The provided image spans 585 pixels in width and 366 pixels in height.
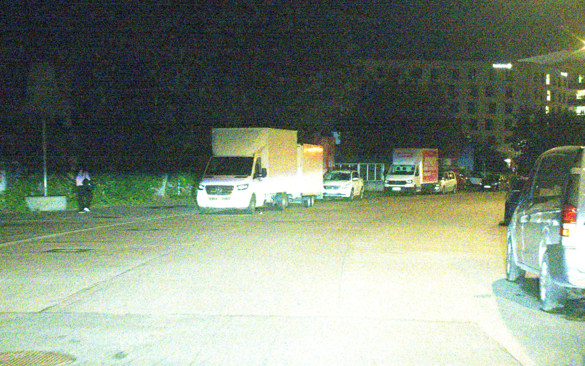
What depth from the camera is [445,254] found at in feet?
72.6

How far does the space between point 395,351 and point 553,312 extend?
303cm

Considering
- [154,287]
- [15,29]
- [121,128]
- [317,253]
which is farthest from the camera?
[121,128]

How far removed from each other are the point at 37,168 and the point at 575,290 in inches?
1198

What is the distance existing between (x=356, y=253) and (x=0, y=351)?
12.9 metres

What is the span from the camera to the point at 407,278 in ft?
53.9

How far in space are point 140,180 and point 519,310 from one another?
31819mm

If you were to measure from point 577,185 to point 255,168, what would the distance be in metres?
29.0

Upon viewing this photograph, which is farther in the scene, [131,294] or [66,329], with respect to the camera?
[131,294]

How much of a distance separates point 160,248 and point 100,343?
12.8 m

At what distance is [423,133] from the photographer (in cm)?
7975

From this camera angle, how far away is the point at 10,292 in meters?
14.4

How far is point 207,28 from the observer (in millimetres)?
47577

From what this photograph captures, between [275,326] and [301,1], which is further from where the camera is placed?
[301,1]

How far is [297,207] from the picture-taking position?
43.2m

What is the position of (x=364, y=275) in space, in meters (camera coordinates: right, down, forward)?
(1.13, 1.44, 16.87)

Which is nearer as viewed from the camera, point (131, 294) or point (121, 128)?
point (131, 294)

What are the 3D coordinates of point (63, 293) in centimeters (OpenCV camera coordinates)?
(-298, 143, 1405)

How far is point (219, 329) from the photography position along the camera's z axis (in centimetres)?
1092

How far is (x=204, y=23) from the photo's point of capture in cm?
4746

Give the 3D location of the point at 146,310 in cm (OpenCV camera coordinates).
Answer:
(-167, 145, 1234)

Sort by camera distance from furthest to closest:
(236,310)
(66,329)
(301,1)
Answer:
(301,1), (236,310), (66,329)

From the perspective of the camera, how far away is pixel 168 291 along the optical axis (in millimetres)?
14396
